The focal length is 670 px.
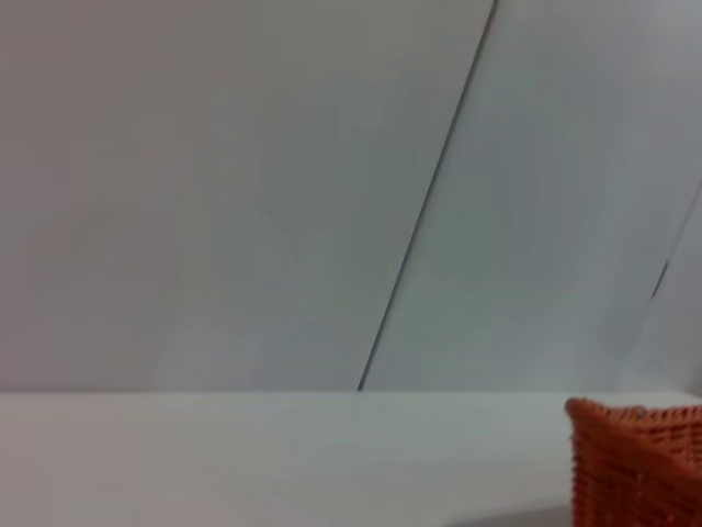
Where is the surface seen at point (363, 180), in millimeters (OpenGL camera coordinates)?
(15, 65, -506)

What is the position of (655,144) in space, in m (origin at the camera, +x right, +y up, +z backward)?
(0.306, 0.120, -0.663)

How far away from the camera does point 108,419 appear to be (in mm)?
434

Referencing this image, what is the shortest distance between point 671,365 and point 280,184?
628 millimetres

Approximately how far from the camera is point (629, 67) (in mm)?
601

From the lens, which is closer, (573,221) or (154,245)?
(154,245)

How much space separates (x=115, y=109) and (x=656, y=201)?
55.0 cm

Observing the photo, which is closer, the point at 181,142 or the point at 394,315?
the point at 181,142

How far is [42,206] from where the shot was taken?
15.87 inches

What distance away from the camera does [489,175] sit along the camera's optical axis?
568 millimetres

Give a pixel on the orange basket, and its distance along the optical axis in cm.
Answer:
[642,462], 27.8 cm

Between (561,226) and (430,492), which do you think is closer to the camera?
(430,492)

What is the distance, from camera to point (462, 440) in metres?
0.565

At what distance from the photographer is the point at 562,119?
1.919ft

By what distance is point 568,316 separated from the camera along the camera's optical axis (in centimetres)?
70.8

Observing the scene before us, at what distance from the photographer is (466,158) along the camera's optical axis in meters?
0.549

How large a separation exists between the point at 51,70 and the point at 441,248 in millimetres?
330

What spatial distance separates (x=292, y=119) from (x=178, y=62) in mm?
85
